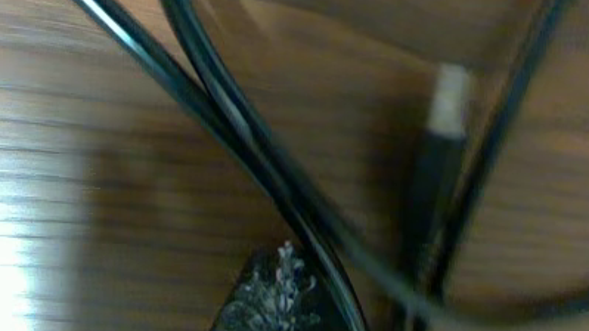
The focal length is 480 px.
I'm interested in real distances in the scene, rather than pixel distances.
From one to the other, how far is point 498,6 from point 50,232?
10.7 centimetres

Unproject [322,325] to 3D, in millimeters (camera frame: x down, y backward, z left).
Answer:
(23, -70, -4)

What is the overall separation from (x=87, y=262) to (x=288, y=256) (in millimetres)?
39

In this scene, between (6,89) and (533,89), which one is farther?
(533,89)

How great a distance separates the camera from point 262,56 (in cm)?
9.6

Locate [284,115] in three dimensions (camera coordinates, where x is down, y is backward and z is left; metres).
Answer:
(-0.010, -0.099, 0.002)

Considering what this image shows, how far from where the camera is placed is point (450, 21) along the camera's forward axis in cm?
10.7

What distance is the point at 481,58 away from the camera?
110mm

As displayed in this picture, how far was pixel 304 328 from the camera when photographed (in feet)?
0.225

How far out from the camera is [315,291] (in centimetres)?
8.2

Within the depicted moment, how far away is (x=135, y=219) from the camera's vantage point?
0.093m

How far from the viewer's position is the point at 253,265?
99mm

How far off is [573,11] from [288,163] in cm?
8.0

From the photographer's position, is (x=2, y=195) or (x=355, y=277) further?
(x=355, y=277)

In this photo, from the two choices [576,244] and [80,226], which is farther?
[576,244]

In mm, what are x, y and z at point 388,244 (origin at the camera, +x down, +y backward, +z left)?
(17, -110, -21)

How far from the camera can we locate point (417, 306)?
0.114m

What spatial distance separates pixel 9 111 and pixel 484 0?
4.03 inches

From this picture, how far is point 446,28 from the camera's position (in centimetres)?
10.7

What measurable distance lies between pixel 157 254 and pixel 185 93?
0.032 m

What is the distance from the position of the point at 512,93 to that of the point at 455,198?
0.092ft
